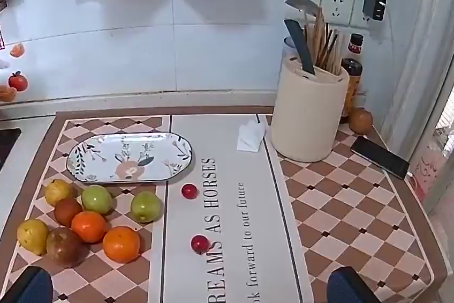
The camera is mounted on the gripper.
If you stood in front of the camera looking at it, would the patterned oval plate @ (157, 156) be on your right?
=> Yes.
Would the NumPy slice img[:, img.shape[1] // 2:] include the phone?
=> Yes.
